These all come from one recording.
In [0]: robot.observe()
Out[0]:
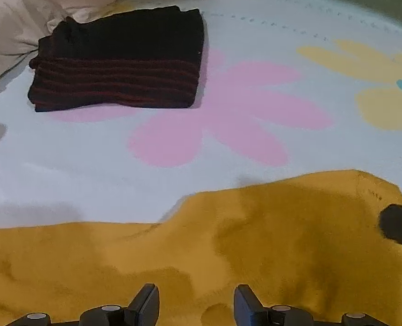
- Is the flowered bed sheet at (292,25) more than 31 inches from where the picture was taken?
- no
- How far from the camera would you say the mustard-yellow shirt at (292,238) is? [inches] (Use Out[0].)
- ~9.4 inches
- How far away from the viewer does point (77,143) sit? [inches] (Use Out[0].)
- ~12.6 inches
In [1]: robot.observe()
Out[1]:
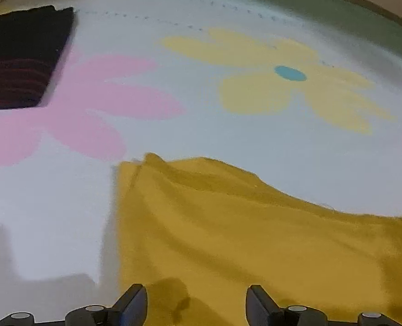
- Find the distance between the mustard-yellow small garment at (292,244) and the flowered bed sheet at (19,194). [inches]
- ~8.5 inches
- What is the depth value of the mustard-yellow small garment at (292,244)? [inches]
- ~9.8 inches
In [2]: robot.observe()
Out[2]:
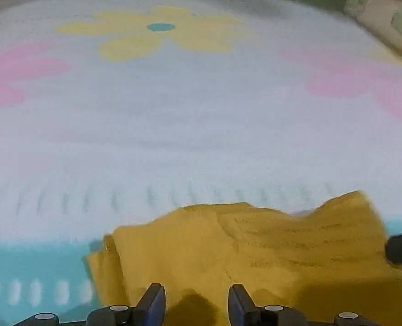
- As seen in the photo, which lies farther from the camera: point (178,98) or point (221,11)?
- point (221,11)
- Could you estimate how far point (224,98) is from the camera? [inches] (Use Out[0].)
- ~14.6 inches
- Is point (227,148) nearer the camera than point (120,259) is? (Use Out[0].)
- no
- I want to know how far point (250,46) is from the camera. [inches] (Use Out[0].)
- ~18.0 inches
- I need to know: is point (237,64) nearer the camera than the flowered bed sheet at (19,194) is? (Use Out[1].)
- no
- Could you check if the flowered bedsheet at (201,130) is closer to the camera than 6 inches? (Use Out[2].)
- no
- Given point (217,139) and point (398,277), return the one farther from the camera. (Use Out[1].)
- point (217,139)
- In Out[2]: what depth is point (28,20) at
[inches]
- ~22.0 inches
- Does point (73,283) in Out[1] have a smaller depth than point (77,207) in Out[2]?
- yes
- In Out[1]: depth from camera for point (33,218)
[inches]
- ~8.9 inches
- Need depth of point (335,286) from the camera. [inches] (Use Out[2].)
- ~7.4 inches
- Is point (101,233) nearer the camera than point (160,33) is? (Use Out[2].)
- yes
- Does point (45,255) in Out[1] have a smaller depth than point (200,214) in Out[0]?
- yes
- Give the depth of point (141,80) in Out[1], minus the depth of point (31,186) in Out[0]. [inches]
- 3.9 inches
